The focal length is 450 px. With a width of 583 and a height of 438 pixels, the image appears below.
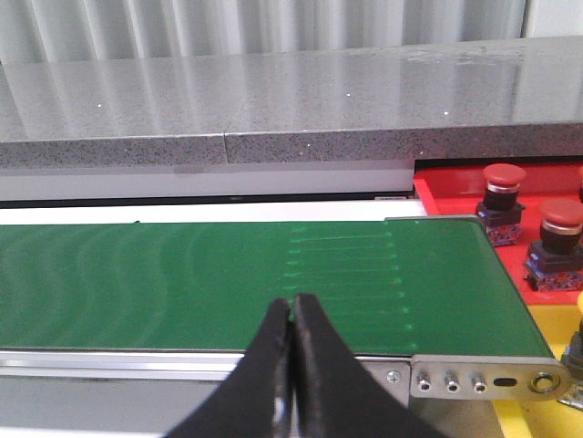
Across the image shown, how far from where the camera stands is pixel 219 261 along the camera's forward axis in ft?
1.10

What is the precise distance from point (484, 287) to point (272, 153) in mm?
303

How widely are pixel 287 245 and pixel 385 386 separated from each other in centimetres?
13.4

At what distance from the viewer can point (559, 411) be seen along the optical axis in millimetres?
288

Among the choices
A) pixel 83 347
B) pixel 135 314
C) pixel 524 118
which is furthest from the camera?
pixel 524 118

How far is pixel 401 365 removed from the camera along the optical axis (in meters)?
0.24

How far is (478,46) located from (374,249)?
78.5 cm

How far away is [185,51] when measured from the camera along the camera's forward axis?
1119 mm

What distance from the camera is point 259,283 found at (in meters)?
0.31

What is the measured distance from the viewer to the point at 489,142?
1.646 feet

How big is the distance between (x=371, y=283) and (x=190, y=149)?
1.039ft

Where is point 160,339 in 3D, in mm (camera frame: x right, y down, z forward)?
(-76, 78, 267)

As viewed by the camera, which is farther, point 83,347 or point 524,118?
point 524,118

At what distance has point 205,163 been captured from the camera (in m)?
0.55

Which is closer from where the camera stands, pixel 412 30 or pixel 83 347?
pixel 83 347

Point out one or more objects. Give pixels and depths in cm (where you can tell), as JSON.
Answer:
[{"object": "yellow tray", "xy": [547, 406]}, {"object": "red tray", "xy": [455, 195], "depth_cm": 54.2}]

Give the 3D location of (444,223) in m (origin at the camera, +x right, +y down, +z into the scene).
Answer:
(0.127, 0.012, 0.366)

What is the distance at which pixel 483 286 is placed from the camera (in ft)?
0.97
